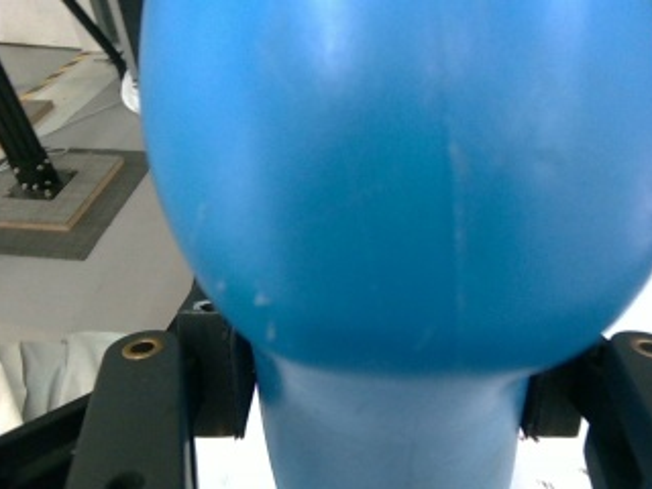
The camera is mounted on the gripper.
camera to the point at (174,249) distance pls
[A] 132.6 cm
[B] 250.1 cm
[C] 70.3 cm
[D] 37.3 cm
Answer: [A] 132.6 cm
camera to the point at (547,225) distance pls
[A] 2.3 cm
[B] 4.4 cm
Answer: [B] 4.4 cm
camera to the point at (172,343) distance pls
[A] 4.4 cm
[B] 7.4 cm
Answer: [B] 7.4 cm
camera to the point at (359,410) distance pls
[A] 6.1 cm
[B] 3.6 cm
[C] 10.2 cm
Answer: [A] 6.1 cm
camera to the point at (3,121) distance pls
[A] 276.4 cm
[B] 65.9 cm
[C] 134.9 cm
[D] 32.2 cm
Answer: [C] 134.9 cm
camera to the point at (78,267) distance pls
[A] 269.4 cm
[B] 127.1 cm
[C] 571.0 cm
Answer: [B] 127.1 cm
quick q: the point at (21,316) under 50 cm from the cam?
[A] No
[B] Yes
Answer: [A] No
